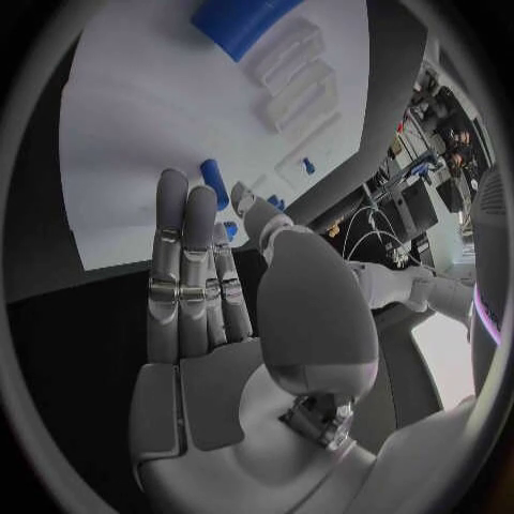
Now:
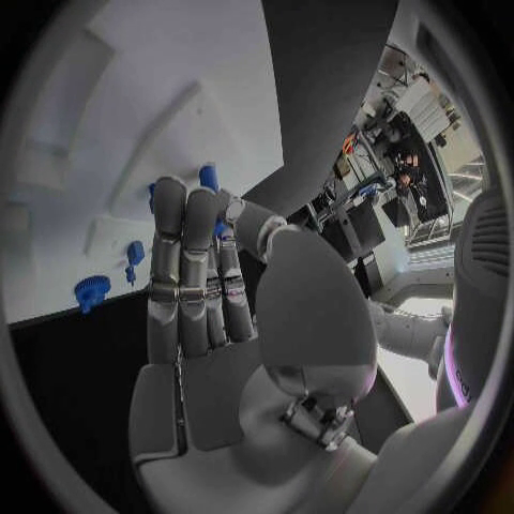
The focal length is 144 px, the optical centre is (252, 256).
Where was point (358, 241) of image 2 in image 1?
[412, 222]
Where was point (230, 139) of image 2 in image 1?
[338, 138]
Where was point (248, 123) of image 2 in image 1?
[348, 130]
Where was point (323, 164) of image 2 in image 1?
[381, 148]
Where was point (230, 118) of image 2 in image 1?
[342, 128]
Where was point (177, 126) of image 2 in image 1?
[324, 131]
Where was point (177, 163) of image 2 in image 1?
[316, 149]
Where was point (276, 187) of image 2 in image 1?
[349, 167]
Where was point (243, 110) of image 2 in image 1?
[347, 124]
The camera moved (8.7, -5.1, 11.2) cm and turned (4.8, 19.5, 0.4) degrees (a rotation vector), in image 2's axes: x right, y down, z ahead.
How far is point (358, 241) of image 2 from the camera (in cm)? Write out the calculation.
Match in image 1: (412, 222)
Lens distortion: too large to triangulate
Depth by eye ≈ 88.8 cm
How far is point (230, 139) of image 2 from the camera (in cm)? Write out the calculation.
Match in image 1: (338, 138)
Lens distortion: too large to triangulate
Depth by eye ≈ 11.1 cm
